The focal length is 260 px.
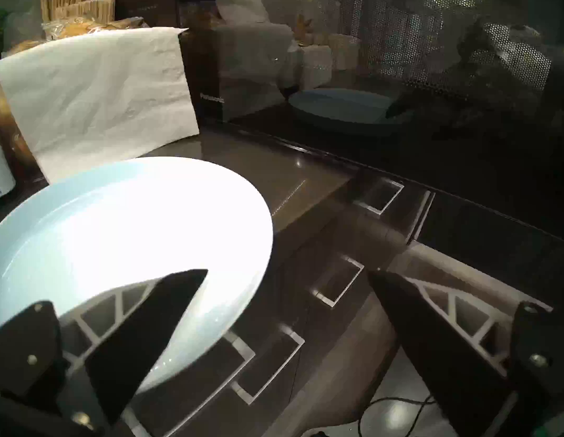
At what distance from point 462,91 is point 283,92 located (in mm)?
151

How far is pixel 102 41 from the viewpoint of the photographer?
0.573ft

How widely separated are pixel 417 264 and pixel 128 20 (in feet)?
4.671

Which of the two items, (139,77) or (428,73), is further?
(139,77)

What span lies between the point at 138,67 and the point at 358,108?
0.203 meters

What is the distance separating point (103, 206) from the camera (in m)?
0.177

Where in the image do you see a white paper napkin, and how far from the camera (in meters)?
[98,92], 0.197 meters

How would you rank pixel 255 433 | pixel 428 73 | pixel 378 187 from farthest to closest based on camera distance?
pixel 255 433, pixel 378 187, pixel 428 73

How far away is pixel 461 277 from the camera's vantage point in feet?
3.961

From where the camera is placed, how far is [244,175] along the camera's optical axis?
0.233 m

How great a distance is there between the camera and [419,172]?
0.652ft

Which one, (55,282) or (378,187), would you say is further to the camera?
(378,187)

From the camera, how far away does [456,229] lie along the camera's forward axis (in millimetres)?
1171

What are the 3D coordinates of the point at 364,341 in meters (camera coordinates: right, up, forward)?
(0.317, -0.475, 0.959)

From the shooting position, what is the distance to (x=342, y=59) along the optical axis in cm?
19.0

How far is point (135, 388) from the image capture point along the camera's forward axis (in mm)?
70

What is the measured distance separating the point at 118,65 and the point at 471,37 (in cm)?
27.8

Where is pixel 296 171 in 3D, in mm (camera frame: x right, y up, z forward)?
(15, 44, 241)

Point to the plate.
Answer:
(116,238)
